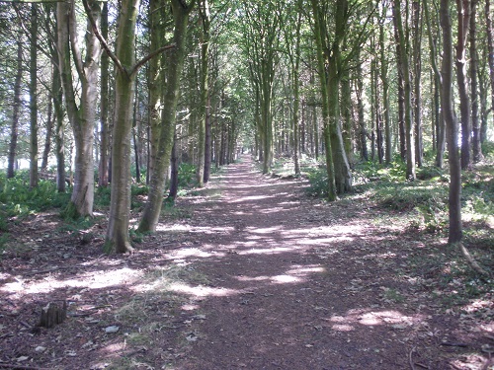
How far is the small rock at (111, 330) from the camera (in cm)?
423.8
